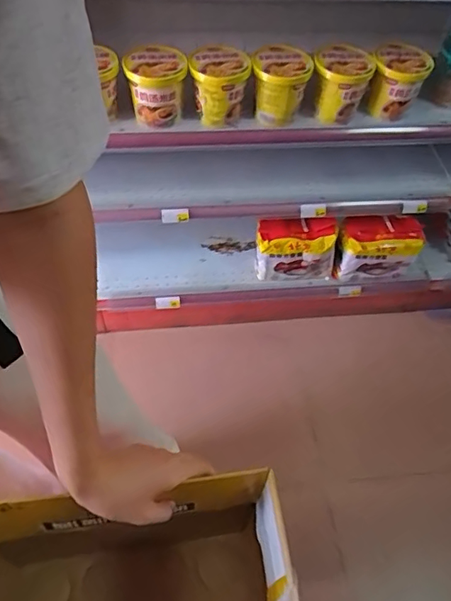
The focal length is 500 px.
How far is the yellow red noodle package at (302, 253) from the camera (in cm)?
125.2
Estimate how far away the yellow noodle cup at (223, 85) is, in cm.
95.5
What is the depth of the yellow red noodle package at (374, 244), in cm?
127.4
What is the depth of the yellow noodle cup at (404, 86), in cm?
100.1
